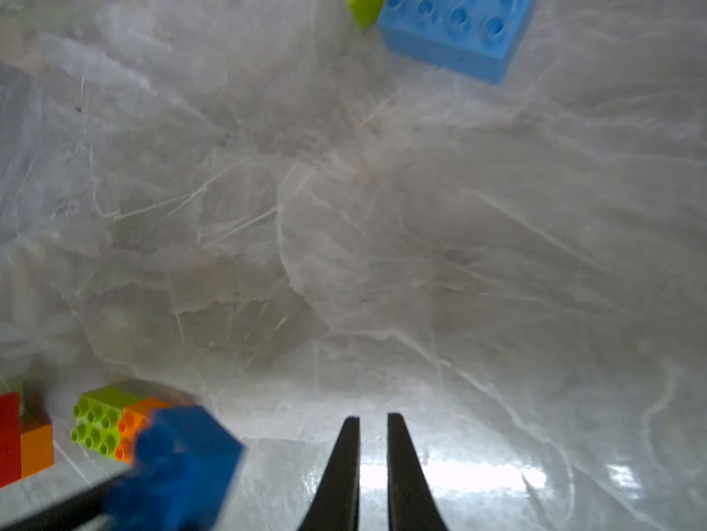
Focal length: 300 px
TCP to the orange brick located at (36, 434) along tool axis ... 10cm
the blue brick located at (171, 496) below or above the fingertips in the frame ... Below
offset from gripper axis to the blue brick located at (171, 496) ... Left 6cm and down 1cm
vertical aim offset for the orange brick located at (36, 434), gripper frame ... Down 14cm
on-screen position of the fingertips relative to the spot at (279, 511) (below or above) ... Above
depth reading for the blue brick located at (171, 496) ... 9cm
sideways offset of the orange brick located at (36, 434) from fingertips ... Left 27cm
